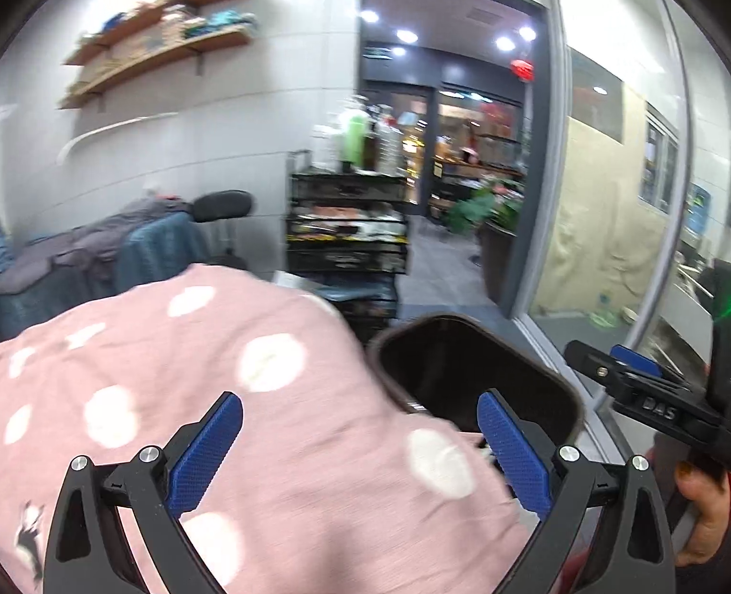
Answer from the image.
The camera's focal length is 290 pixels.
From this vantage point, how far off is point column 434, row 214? From the viewpoint of this photo, point column 434, row 214 is 4036mm away.
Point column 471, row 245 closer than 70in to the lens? nope
